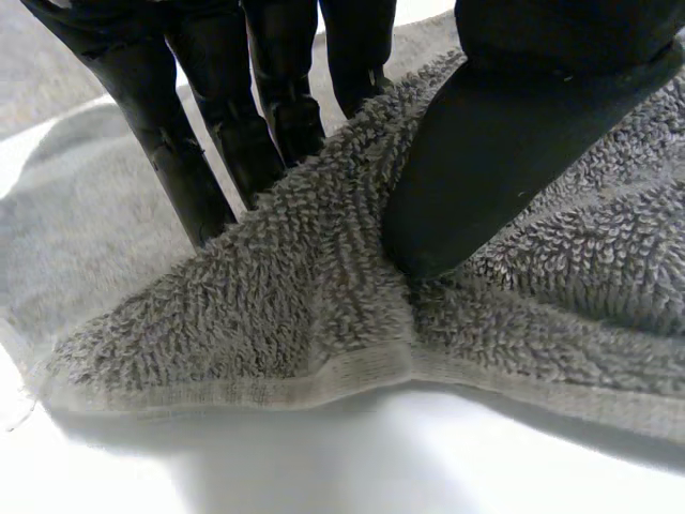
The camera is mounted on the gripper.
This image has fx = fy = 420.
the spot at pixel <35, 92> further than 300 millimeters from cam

Yes.

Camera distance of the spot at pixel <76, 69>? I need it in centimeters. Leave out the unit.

59.3

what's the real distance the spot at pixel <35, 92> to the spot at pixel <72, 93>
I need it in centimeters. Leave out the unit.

4.3

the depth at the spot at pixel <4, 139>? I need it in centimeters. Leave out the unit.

56.0

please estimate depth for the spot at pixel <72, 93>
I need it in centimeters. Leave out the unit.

59.5

